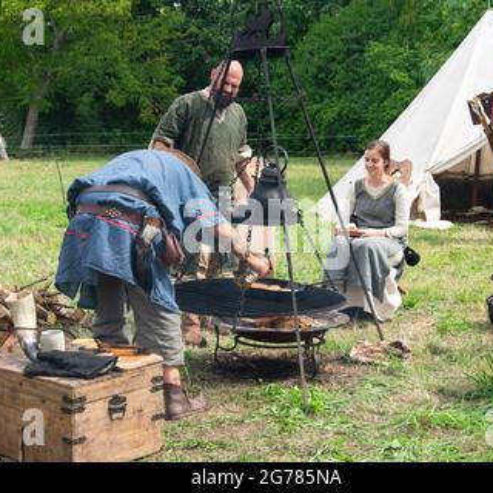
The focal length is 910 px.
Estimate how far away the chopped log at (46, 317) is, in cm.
564.8
